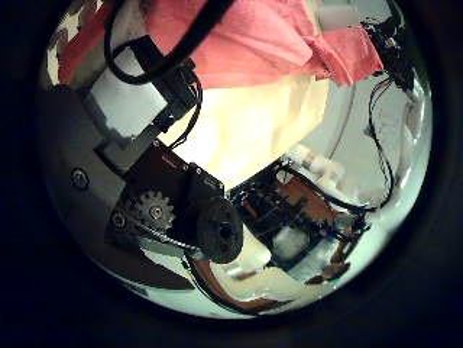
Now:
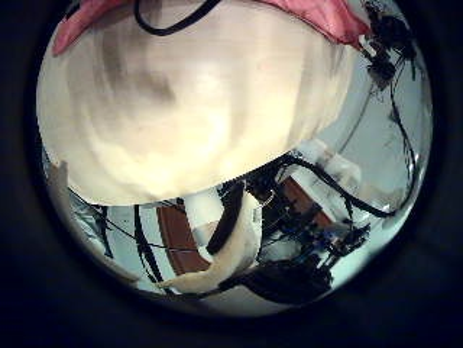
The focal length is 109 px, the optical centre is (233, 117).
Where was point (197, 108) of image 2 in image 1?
[208, 152]
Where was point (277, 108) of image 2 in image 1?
[254, 138]
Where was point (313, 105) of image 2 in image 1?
[286, 125]
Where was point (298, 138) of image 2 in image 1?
[281, 149]
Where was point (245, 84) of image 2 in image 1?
[231, 135]
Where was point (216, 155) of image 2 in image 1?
[222, 172]
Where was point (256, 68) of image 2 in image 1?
[236, 125]
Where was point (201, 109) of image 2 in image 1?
[211, 152]
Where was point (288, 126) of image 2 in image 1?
[268, 145]
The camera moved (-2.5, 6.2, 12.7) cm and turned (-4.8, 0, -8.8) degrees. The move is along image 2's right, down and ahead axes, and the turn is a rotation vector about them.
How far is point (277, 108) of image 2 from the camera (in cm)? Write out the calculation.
Same point in image 1: (254, 138)
Lens distortion: small
With the camera's turn undone = (254, 138) rotated by (4.8, 0, 8.8) degrees = (251, 132)
Disparity in x = 251 - 277 = -26 px
Pixels from centre = 251 - 233 = 18 px
Depth = (focal length * move right - pixels from centre * move ahead) / disparity = (109 * (-2.5) - 18 * 12.7) / (-26) = (-272.5 - 228.6) / (-26) = -501.1 / (-26) = 19.3 cm
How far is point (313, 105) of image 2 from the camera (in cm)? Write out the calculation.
Same point in image 1: (286, 125)
Lens distortion: too large to triangulate
Depth by eye ≈ 26.1 cm
